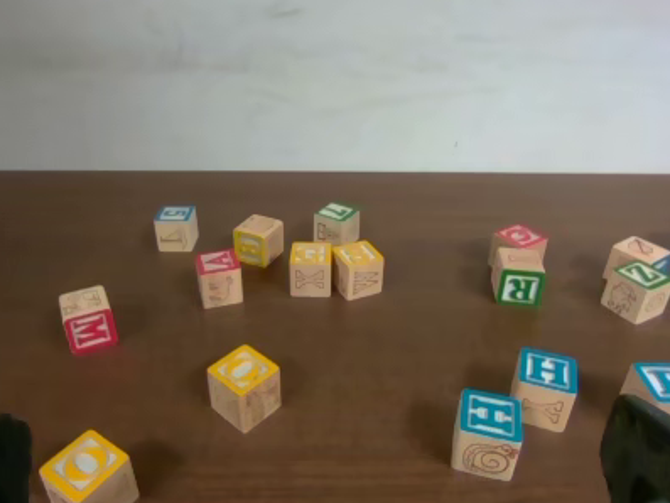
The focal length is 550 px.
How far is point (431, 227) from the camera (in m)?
0.509
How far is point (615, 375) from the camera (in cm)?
34.1
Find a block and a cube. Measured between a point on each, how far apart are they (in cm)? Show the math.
Block: pixel (90, 483), depth ≈ 24.5 cm
Cube: pixel (488, 429), depth ≈ 26.9 cm
Offset across the image ≈ 18.8 cm
Depth offset = 26.9 − 24.5 = 2.4 cm
Straight-line distance = √(offset across the image² + depth offset²) = √(18.8² + 2.4²) = 19.0 cm
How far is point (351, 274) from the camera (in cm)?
40.0
